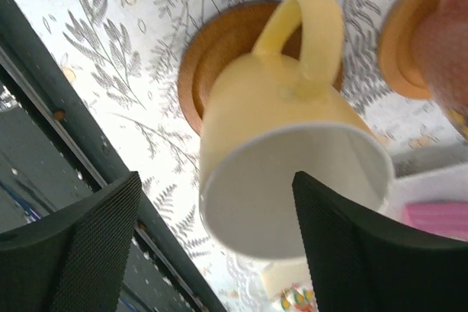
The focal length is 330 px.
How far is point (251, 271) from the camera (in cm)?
33.2
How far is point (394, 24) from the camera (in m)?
0.201
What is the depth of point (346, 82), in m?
0.229
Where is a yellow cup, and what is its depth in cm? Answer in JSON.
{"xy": [282, 128], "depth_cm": 11.4}
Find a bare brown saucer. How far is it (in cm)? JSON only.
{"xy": [224, 40], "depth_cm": 19.8}
